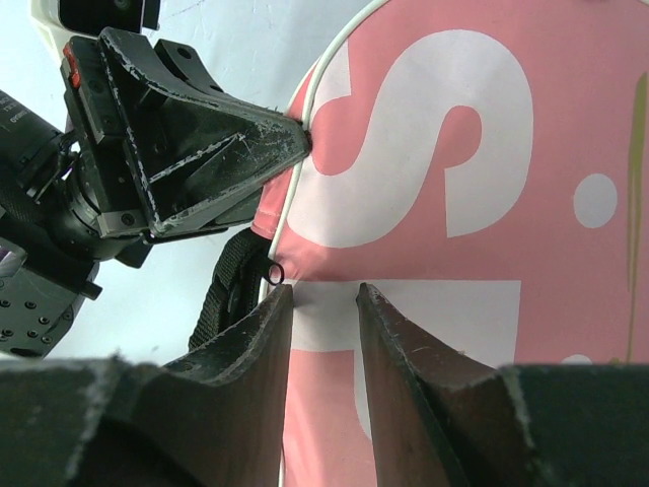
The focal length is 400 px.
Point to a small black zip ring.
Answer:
(275, 272)

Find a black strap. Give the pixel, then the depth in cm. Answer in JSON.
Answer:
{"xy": [223, 304], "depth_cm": 16.7}

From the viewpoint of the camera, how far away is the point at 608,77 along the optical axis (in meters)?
0.149

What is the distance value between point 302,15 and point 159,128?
34.8 centimetres

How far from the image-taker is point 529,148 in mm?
150

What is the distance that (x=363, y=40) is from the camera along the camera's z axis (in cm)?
14.0

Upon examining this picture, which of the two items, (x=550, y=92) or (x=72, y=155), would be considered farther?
(x=72, y=155)

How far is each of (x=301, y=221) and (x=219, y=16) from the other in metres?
0.400

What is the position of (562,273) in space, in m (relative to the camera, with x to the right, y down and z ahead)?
(0.097, 0.011, 0.164)

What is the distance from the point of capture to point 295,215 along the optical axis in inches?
6.13

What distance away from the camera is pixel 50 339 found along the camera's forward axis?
0.265 metres

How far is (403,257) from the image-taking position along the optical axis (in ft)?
0.500

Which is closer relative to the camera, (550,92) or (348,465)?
(550,92)

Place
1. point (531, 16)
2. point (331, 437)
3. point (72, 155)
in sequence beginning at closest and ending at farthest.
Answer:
point (531, 16)
point (331, 437)
point (72, 155)

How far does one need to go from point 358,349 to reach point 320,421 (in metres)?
0.040

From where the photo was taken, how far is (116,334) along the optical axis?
0.684m

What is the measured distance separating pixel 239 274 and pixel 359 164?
0.217 ft

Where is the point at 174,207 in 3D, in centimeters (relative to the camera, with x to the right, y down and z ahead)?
(-7.1, -1.8, 18.1)

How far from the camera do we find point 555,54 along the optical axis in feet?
0.473
